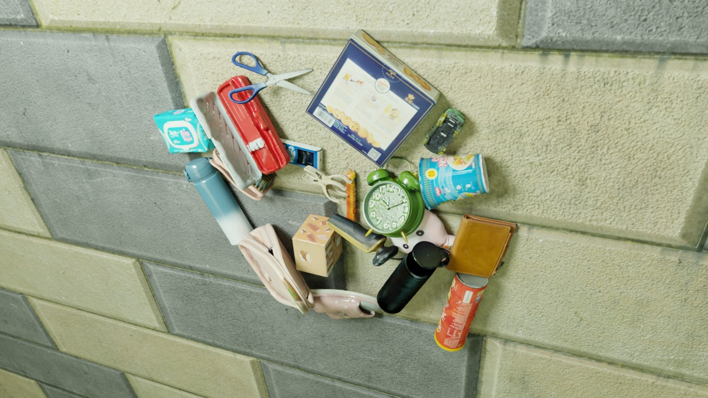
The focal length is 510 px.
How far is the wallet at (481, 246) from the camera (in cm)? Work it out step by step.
Edges: (490, 218), (469, 274)
Physical size across the line of sight ≈ 11.8 cm
Size in pixels = sqrt((490 - 469)^2 + (274 - 218)^2) = 60 px
Depth = focal length * physical size / size in pixels = 510 * 11.8 / 60 = 100.3 cm
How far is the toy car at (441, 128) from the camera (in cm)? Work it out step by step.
Edges: (459, 110), (430, 151)
Physical size across the line of sight ≈ 8.7 cm
Size in pixels = sqrt((459 - 430)^2 + (151 - 110)^2) = 50 px
Depth = focal length * physical size / size in pixels = 510 * 8.7 / 50 = 88.7 cm
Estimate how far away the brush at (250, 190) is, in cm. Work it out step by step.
Edges: (209, 160), (272, 186)
Physical size across the line of sight ≈ 14.7 cm
Size in pixels = sqrt((272 - 209)^2 + (186 - 160)^2) = 68 px
Depth = focal length * physical size / size in pixels = 510 * 14.7 / 68 = 110.2 cm
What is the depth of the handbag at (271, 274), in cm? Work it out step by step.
Edges: (254, 228), (304, 313)
Physical size across the line of sight ≈ 22.1 cm
Size in pixels = sqrt((304 - 254)^2 + (313 - 228)^2) = 99 px
Depth = focal length * physical size / size in pixels = 510 * 22.1 / 99 = 113.8 cm
